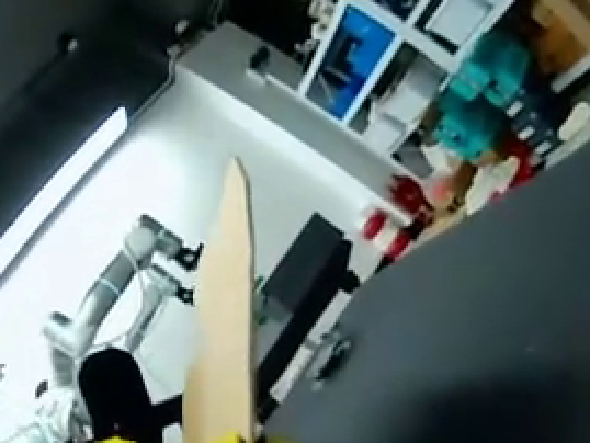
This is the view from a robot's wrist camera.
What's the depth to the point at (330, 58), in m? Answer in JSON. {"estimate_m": 3.33}
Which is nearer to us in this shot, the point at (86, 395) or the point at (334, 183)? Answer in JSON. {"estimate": "point at (86, 395)"}
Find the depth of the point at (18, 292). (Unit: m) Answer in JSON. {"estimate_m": 2.93}
